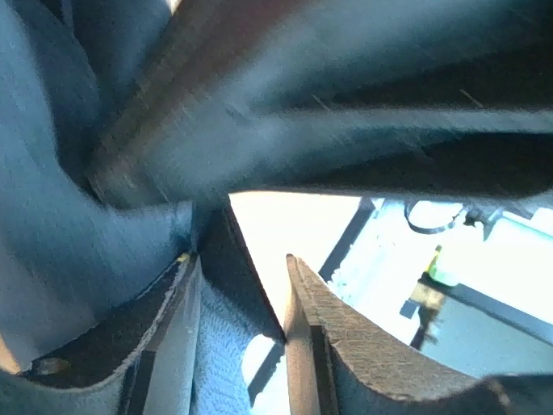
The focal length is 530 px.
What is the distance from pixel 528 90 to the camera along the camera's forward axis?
0.239ft

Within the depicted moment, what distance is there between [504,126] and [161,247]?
9.3cm

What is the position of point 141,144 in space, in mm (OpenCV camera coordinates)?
(-22, -10, 82)

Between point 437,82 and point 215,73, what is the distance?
3.2cm

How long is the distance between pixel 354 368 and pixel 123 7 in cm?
7.4

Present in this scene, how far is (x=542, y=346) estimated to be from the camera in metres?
3.885

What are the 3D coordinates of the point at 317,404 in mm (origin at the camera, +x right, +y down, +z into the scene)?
(6, 30, 81)

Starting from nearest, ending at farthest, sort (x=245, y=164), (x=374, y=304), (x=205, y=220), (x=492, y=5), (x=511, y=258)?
(x=492, y=5)
(x=245, y=164)
(x=205, y=220)
(x=374, y=304)
(x=511, y=258)

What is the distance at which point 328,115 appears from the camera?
0.256 ft

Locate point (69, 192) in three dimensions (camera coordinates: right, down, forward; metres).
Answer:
(-0.042, -0.003, 0.103)

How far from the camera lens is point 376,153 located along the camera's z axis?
94 millimetres

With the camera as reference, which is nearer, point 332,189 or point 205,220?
point 332,189

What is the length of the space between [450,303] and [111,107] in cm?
428.8

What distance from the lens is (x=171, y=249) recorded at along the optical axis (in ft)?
0.475

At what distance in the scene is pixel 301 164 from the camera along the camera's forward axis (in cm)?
9.3

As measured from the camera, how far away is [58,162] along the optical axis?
0.097 metres

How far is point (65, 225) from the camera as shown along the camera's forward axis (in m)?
0.105

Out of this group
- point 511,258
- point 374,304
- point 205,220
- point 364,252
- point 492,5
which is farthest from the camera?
point 511,258

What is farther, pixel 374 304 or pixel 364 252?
pixel 374 304

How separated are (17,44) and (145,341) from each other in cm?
5.1

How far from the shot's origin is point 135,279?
134mm

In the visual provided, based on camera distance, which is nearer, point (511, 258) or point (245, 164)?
point (245, 164)

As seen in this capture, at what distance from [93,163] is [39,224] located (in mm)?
18
